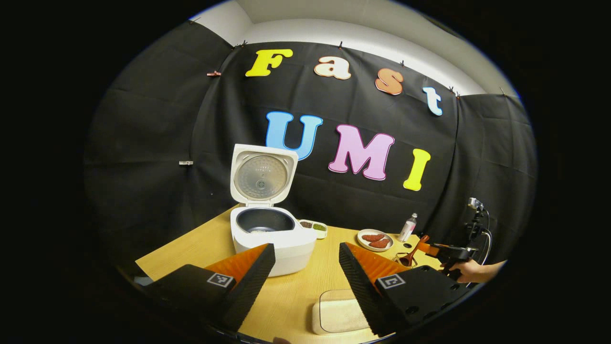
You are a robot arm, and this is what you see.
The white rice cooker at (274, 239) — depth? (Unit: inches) 13.8 inches.
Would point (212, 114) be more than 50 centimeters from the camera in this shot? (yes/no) Yes.
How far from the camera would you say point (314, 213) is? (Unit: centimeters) 90.2 centimeters.
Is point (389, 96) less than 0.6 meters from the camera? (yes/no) No.
